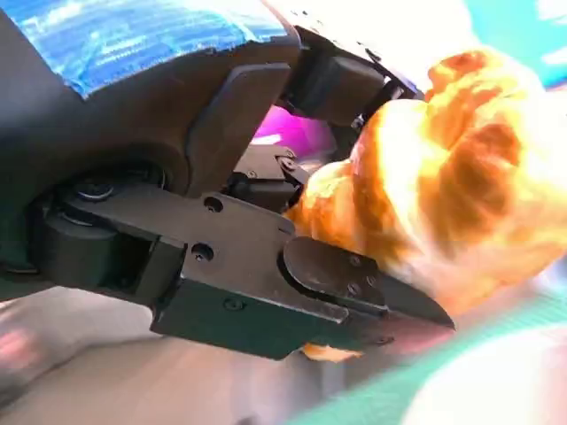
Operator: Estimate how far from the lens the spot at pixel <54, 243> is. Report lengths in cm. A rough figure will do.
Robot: 6 centimeters
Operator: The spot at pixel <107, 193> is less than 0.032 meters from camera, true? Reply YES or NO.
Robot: NO
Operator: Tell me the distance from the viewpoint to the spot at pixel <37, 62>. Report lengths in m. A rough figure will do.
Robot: 0.05 meters
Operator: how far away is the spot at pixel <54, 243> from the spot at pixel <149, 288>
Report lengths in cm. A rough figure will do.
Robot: 2 centimeters
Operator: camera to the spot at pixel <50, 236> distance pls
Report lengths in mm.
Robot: 56 millimeters
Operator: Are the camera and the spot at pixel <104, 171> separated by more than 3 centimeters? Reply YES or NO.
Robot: YES
